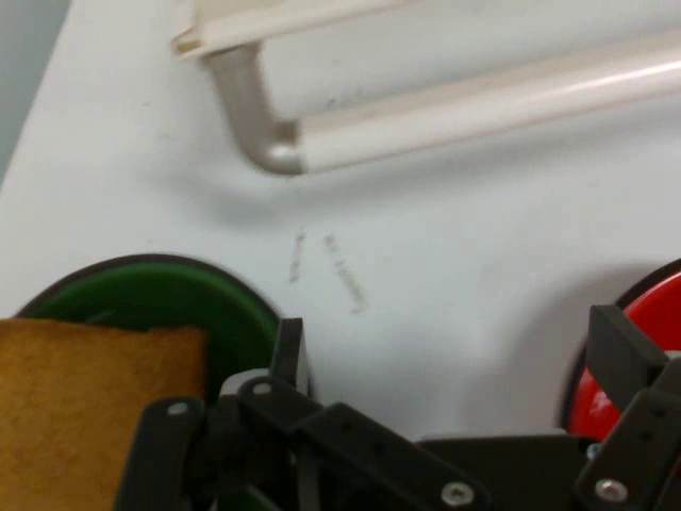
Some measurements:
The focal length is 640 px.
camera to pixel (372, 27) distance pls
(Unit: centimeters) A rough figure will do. Depth: 33 centimeters.
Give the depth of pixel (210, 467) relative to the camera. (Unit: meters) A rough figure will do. About 0.12 meters.
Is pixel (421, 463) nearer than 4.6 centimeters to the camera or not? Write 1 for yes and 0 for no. 0
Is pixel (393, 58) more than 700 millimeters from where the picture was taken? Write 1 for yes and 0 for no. 0
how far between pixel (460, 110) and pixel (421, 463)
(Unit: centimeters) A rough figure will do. 13 centimeters or so.
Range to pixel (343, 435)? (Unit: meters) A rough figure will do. Depth: 0.11 meters.
